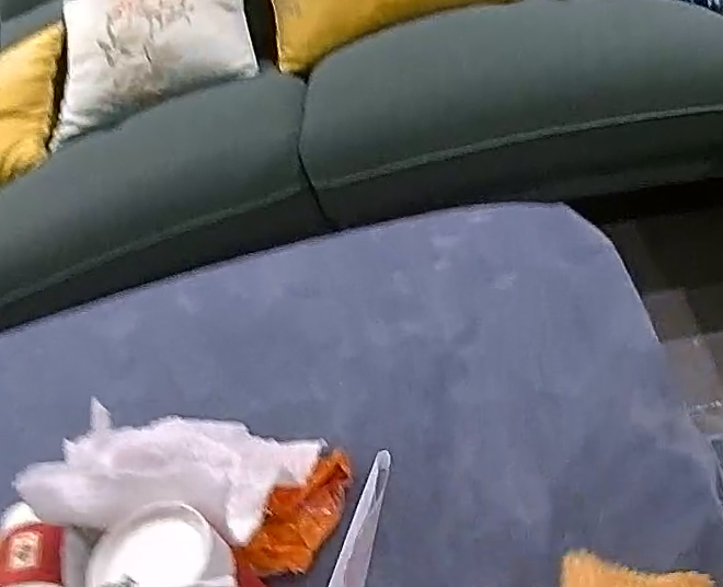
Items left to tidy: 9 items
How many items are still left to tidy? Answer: There are 9 items left to tidy.
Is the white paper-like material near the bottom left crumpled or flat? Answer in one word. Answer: Crumpled
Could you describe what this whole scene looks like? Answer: A dark green sofa with yellow and patterned white cushions stands behind a blue-grey surface. On the near part of that surface there is a cluster of items, including crumpled white material, something shiny and orange, and red and white objects. A bit of dark, patterned floor shows at the right.
How far is the point seen at column 342, row 347 from where the picture was taken in centimeters? Tell me briefly. Answer: Estimated at 42.2cm.
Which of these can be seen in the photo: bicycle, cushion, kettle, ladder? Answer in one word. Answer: Cushion
